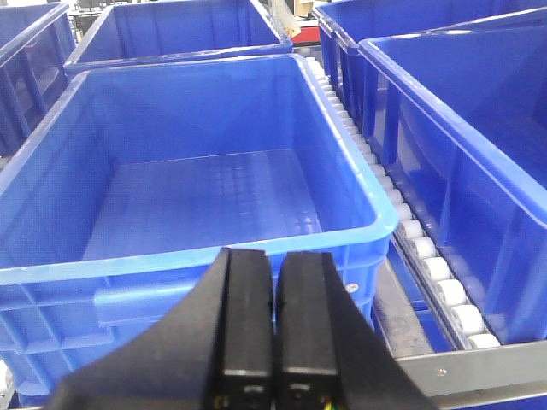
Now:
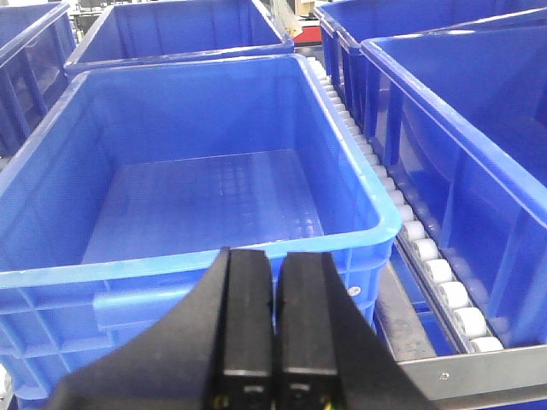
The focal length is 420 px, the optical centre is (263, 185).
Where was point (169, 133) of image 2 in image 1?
[169, 133]
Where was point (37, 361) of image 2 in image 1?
[38, 357]
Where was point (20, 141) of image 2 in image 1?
[20, 140]
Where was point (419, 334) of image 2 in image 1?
[416, 331]
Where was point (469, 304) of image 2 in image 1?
[466, 301]
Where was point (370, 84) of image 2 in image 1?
[368, 84]
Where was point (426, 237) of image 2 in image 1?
[423, 235]
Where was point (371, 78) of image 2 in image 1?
[369, 77]
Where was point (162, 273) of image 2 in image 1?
[162, 270]
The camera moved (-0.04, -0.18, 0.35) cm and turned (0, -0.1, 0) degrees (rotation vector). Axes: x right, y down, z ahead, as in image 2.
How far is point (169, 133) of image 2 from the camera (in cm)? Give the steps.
Same point in image 1: (169, 133)
Lens distortion: small
With the camera's turn undone = (169, 133) rotated by (0, 0.1, 0) degrees = (170, 133)
Parallax in x = 170 − 169 = 1 px, too small to triangulate
Estimated depth ≈ 66.0 cm
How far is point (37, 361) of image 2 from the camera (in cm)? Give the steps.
Same point in image 1: (38, 357)
Lens distortion: small
With the camera's turn undone = (38, 357) rotated by (0, 0.1, 0) degrees = (39, 357)
Parallax in y = 357 − 361 = -4 px, too small to triangulate
Estimated depth ≈ 31.5 cm
